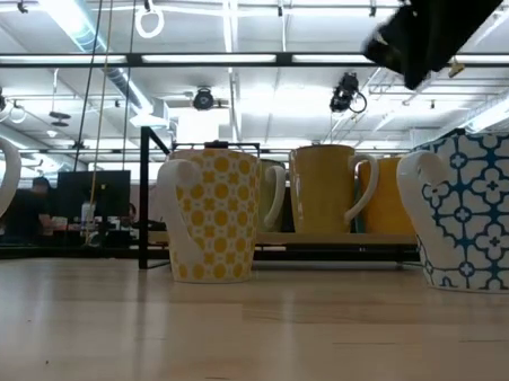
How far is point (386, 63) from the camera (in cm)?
39.0
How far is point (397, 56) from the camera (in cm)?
39.4
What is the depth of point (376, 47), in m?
0.394
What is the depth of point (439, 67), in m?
0.274
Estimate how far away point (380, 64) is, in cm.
39.4
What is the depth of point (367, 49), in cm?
38.1
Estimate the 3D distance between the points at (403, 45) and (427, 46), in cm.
1.9
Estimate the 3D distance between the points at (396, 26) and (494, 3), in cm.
7.6
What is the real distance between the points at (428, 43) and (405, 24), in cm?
2.6
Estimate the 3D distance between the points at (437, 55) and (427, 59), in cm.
4.5
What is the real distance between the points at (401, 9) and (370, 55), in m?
0.057
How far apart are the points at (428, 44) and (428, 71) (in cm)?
3.1
